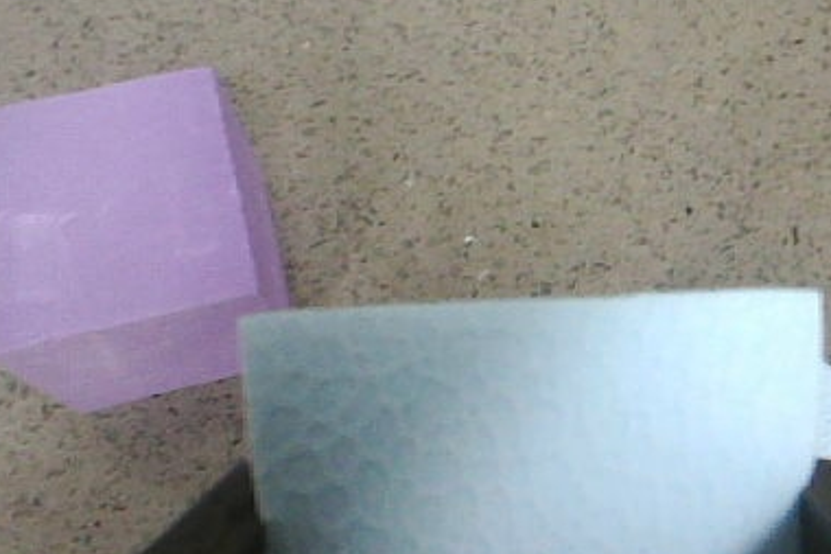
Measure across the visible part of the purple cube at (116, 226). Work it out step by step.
Actual size ≈ 7.9 cm
Endpoints: (89, 91), (150, 393)
Size in the image = √((150 − 89)² + (393 − 91)²) = 308 px
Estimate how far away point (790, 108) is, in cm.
33.2
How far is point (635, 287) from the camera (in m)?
0.310
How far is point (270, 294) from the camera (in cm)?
26.0
